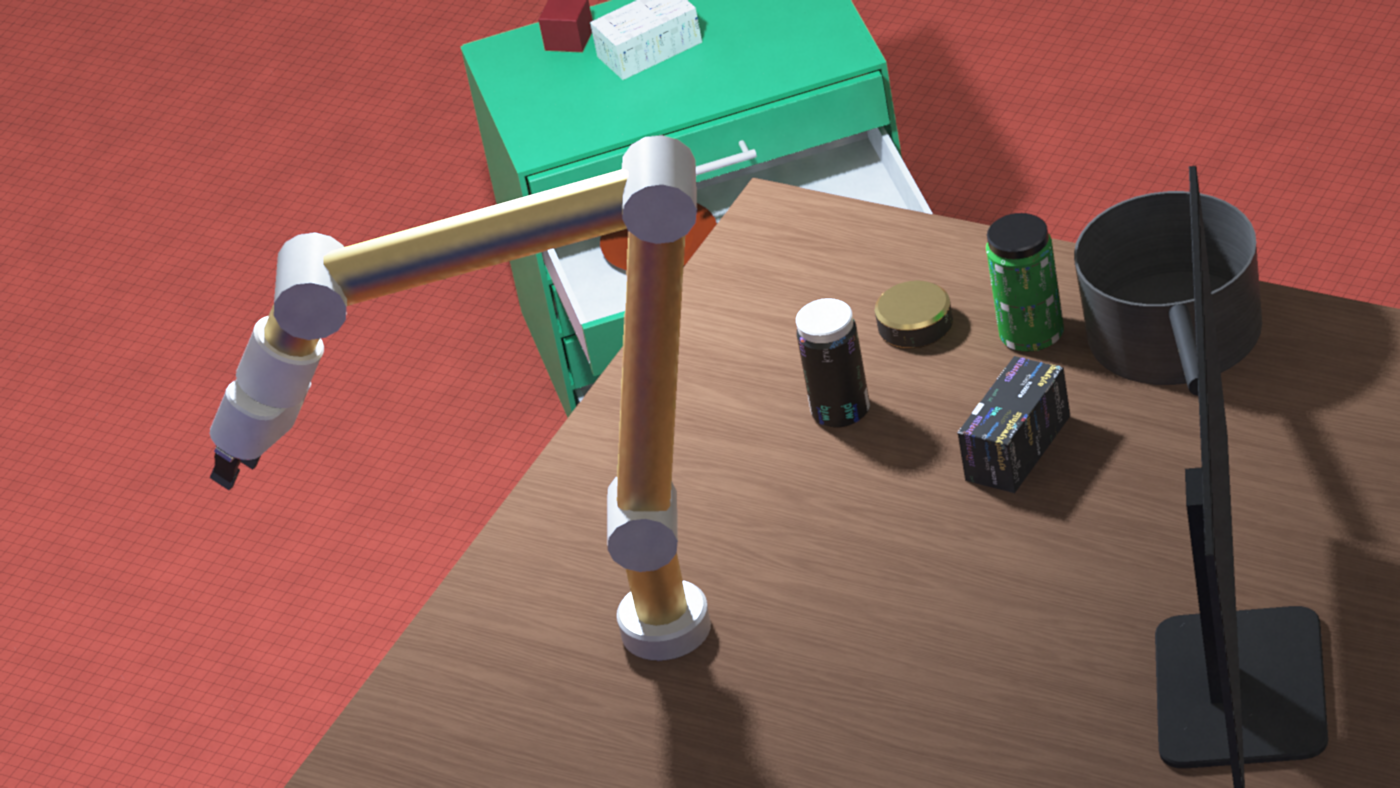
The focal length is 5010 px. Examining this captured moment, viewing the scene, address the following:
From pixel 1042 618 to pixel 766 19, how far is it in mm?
1746

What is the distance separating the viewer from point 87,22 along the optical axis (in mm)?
7880

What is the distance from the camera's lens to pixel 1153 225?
558.2 centimetres

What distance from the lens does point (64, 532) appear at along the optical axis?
6.93 meters

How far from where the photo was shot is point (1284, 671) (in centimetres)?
509.8

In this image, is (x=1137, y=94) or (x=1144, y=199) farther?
(x=1137, y=94)

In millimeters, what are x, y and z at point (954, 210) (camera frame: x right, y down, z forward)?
(364, -263, 7173)

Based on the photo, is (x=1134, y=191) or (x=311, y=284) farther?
(x=1134, y=191)

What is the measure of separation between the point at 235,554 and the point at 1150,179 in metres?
1.42

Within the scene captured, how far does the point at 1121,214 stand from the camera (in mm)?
5561

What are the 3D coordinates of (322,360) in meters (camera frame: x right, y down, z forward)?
(-0.538, -0.048, 7.135)

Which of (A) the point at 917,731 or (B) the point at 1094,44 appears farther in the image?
(B) the point at 1094,44

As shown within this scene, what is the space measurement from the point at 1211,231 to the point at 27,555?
6.716 feet

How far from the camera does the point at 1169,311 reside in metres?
5.41

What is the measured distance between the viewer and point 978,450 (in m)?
5.37

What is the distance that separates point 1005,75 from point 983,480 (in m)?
2.09

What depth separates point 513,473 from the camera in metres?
6.88

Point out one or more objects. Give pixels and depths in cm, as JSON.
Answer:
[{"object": "monitor", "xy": [1248, 640], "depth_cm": 514.1}, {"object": "jar", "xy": [1024, 282], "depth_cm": 549.1}]
